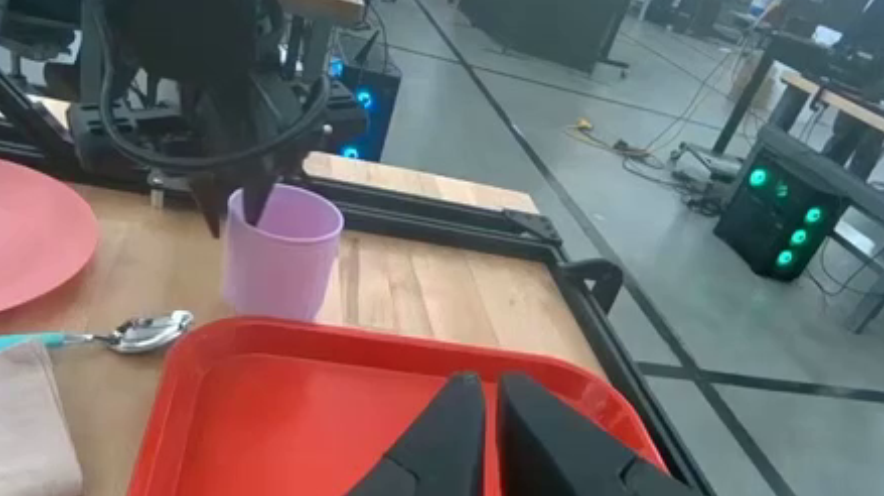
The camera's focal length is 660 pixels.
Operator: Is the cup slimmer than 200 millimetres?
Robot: Yes.
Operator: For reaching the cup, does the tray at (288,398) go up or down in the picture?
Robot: Up.
